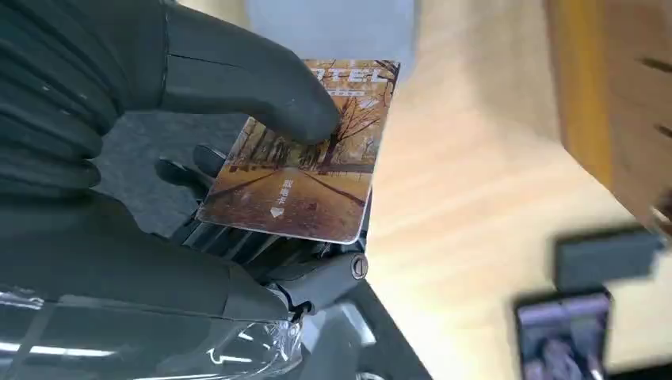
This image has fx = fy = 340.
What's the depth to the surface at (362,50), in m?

roughly 0.210 m

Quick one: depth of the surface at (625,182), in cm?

roughly 15.4 cm

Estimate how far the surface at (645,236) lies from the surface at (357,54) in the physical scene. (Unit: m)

roughly 0.253 m

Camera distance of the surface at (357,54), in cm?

roughly 21.2 cm

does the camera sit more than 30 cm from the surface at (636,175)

no

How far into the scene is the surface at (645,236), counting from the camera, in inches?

roughly 10.0 in

